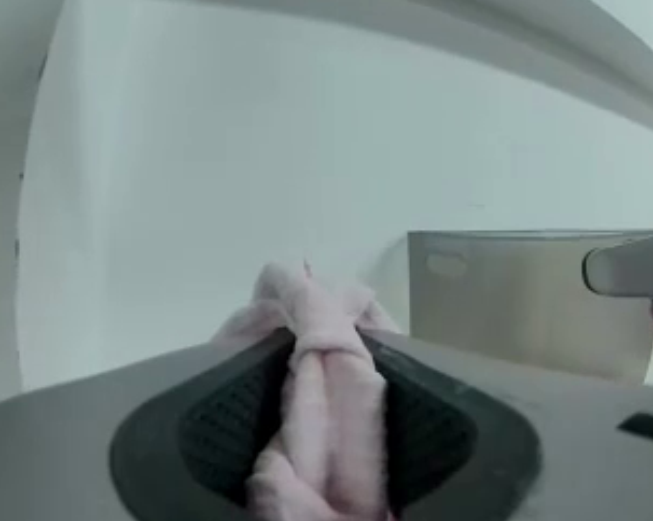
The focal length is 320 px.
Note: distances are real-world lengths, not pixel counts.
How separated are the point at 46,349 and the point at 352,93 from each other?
0.491 metres

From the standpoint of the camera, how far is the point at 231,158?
15.84 inches

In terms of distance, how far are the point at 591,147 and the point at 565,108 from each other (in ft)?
0.456

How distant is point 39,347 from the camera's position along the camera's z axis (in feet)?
0.723

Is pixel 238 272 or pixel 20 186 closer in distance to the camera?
pixel 20 186

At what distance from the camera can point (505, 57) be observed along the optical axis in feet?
1.808

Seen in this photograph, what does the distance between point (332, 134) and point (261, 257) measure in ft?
0.668

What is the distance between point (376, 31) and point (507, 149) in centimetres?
34.3

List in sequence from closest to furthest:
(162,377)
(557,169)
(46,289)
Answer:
(162,377) < (46,289) < (557,169)

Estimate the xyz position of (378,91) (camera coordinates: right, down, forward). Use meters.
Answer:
(0.086, -0.263, 0.461)

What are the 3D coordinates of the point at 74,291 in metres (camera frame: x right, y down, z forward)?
(-0.256, 0.046, 0.289)

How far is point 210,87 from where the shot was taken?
0.378 meters

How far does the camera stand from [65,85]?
20.3 cm

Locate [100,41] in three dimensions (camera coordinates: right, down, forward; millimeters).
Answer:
(-244, -219, 244)

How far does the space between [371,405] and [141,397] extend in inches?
2.25

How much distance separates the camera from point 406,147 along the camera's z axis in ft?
1.601

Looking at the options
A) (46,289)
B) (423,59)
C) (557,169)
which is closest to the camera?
(46,289)

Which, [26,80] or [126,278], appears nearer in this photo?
[26,80]

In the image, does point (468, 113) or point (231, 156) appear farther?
point (468, 113)

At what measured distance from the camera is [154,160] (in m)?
0.370

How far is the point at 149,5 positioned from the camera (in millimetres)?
327

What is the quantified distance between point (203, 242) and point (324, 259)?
16.7cm

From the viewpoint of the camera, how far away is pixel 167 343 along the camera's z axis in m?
0.405
